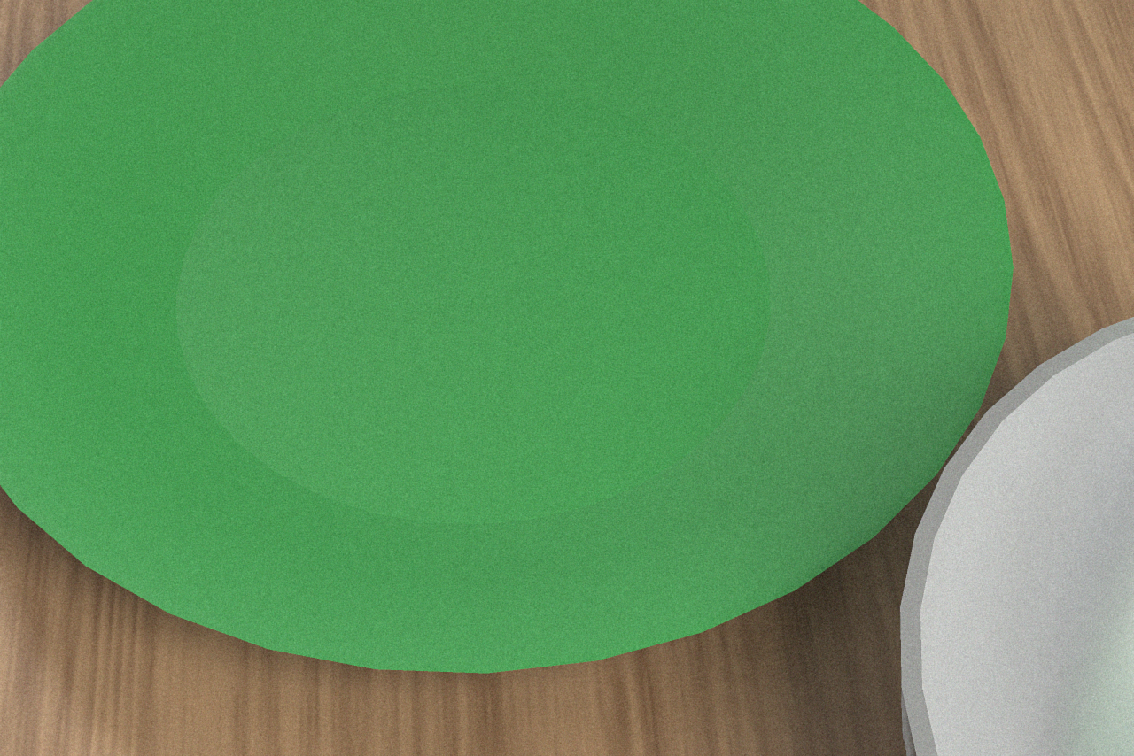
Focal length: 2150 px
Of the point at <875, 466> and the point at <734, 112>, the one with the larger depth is the point at <734, 112>.
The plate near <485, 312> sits 434 millimeters from the camera.
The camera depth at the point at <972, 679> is 351 millimeters.
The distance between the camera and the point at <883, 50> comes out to 458 millimeters.
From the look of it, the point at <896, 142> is 447 millimeters from the camera.
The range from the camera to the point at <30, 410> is 398 millimeters.
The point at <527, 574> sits 384 millimeters from the camera.
